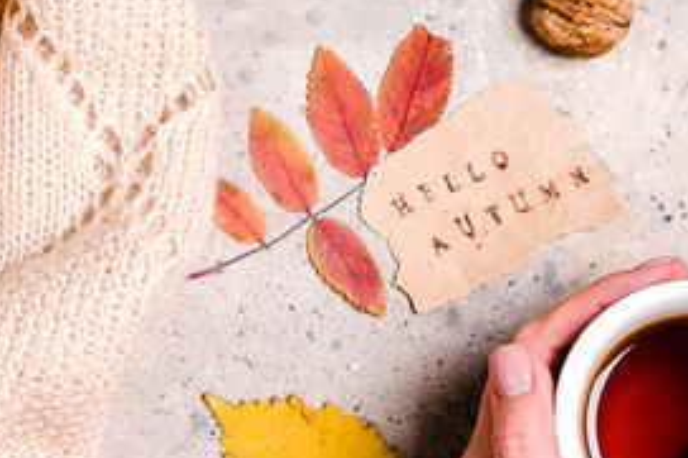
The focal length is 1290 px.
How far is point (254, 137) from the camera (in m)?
0.43
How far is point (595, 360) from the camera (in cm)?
38.2
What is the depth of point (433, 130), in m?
0.43
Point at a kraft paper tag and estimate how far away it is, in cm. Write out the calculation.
Location: (484, 193)
Endpoints: (390, 244), (583, 140)
Apparent size = sqrt((583 - 390)^2 + (244 - 140)^2) = 219 px
True size: about 7.2 cm
Distance from the camera = focal length * true size / apparent size = 1290 * 7.2 / 219 = 42.4 cm
